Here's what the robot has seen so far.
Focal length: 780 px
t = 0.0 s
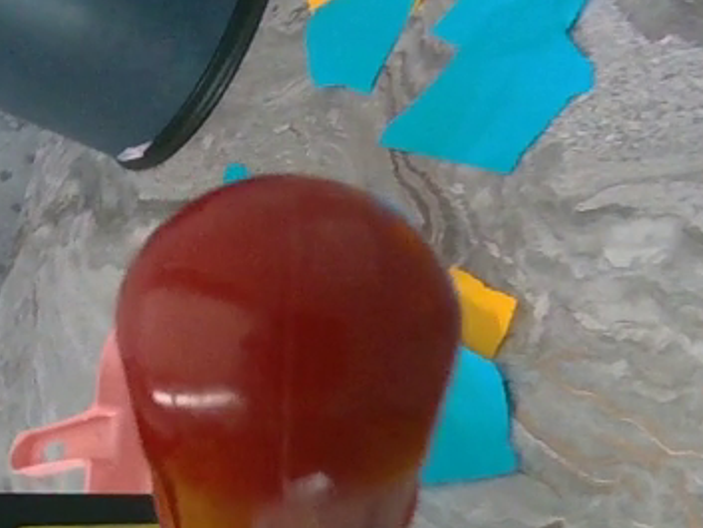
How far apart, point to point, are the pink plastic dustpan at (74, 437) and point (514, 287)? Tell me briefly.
Roughly 28.0 cm.
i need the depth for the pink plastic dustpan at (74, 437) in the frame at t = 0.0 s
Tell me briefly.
Roughly 42.6 cm from the viewpoint.
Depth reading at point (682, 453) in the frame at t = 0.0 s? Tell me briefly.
Looks like 19.7 cm.
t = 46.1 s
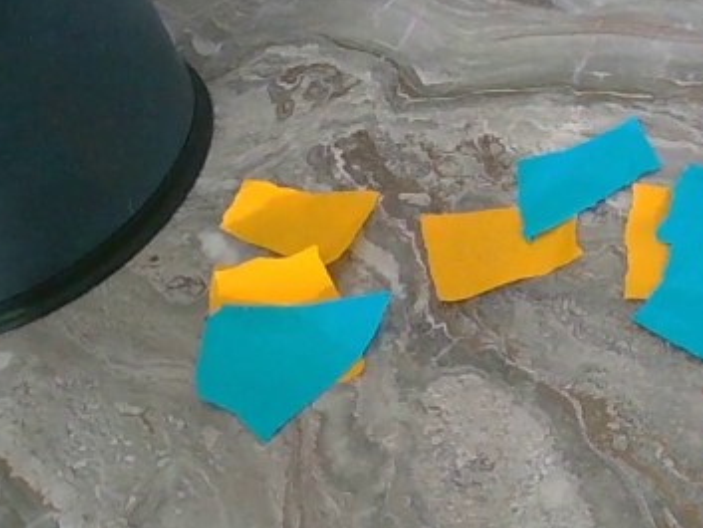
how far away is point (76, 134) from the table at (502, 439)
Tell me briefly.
Roughly 23.0 cm in a straight line.
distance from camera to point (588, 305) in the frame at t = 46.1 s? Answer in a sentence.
It's 30.2 cm away.
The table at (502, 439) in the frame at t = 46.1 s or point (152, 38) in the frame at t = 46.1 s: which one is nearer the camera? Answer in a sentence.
That would be the table at (502, 439) in the frame at t = 46.1 s.
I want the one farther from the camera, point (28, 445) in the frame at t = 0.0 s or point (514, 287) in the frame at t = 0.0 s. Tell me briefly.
Probably point (28, 445) in the frame at t = 0.0 s.
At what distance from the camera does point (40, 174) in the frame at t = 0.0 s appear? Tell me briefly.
Approximately 73.1 cm.
